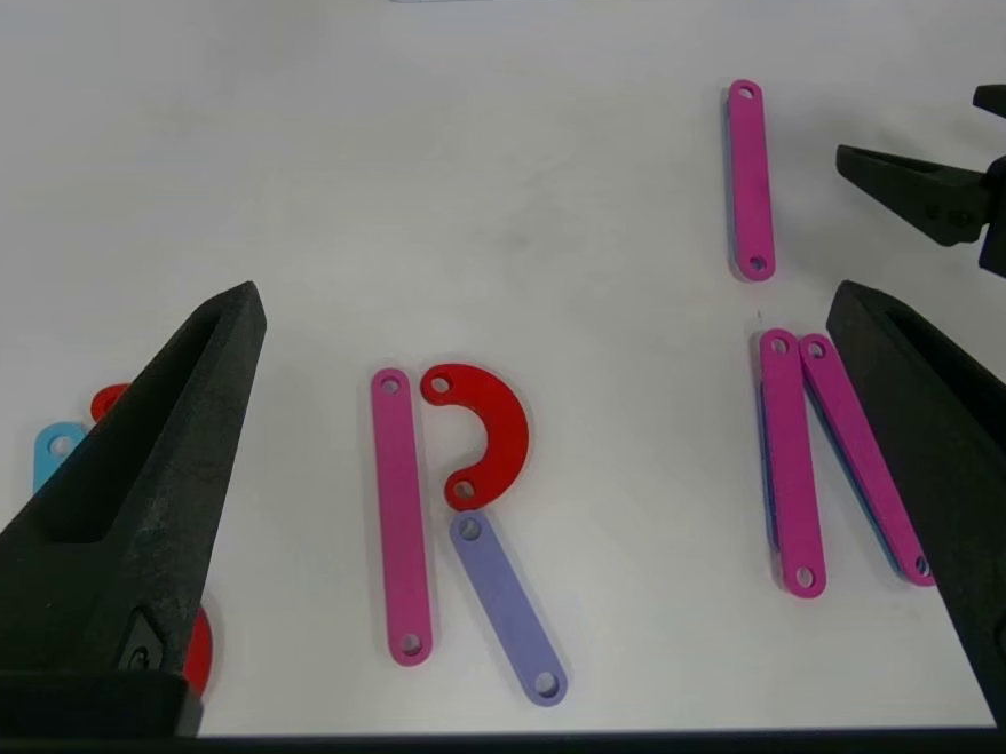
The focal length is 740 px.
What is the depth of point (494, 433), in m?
0.343
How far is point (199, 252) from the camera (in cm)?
36.5
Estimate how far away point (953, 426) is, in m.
0.091
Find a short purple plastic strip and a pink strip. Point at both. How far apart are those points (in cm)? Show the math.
Short purple plastic strip: pixel (474, 538), depth: about 32.7 cm
Pink strip: pixel (397, 477), depth: about 32.9 cm
Gap in the image plane: about 4.3 cm
Depth gap = 32.9 - 32.7 = 0.2 cm
Total distance = sqrt(gap in the image plane^2 + depth gap^2) = sqrt(4.3^2 + 0.2^2) = 4.3 cm
